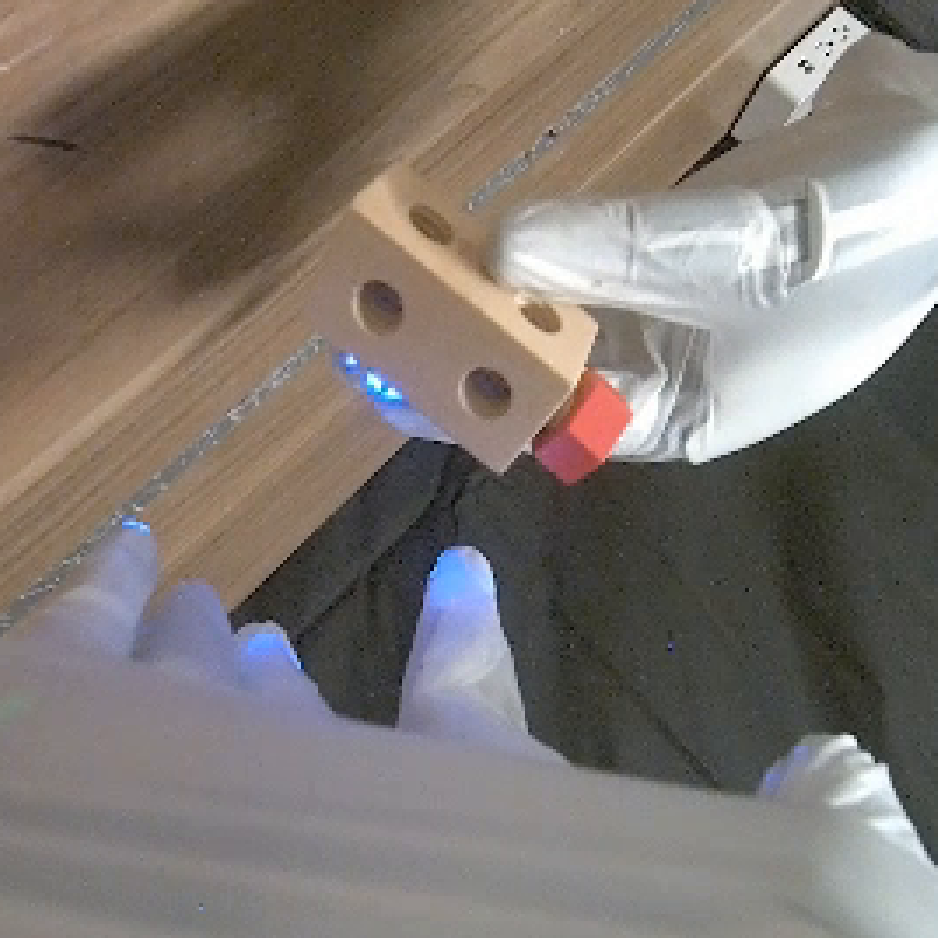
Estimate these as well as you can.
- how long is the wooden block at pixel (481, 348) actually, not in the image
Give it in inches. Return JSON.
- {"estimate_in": 2.4}
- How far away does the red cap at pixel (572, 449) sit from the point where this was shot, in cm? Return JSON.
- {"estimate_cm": 18.4}
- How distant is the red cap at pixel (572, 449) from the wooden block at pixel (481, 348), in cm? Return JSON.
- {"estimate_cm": 3.3}
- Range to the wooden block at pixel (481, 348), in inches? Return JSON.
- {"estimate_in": 6.7}
